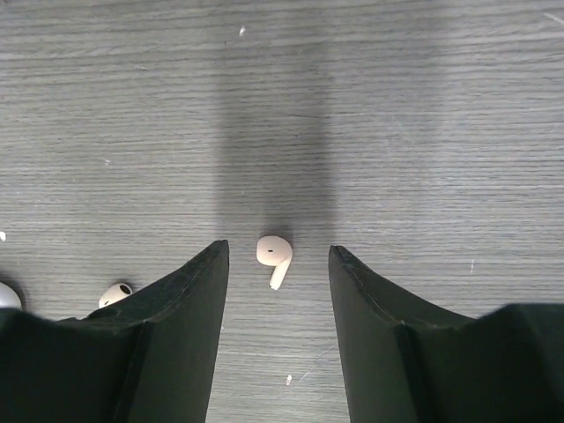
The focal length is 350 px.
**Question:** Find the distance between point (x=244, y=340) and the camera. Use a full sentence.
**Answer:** The image puts point (x=244, y=340) at a depth of 0.204 m.

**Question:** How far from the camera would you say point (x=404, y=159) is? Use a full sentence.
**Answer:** Relative to the camera, point (x=404, y=159) sits at a depth of 0.162 m.

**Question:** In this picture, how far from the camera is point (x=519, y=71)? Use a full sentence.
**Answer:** Relative to the camera, point (x=519, y=71) sits at a depth of 0.147 m.

